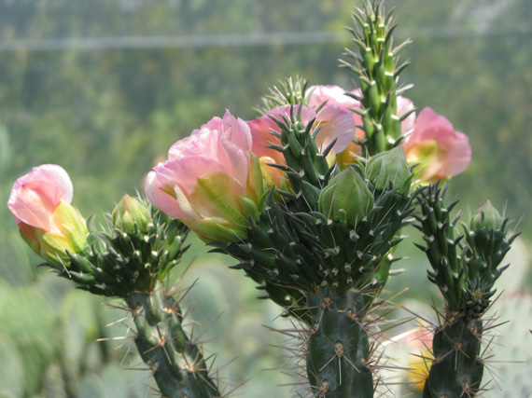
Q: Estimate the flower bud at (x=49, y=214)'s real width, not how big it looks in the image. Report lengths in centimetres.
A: 2.4
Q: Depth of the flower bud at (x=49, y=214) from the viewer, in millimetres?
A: 391
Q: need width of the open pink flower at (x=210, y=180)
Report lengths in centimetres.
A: 4.6
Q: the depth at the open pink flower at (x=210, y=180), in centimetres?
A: 34.2
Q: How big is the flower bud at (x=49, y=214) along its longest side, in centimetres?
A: 4.2
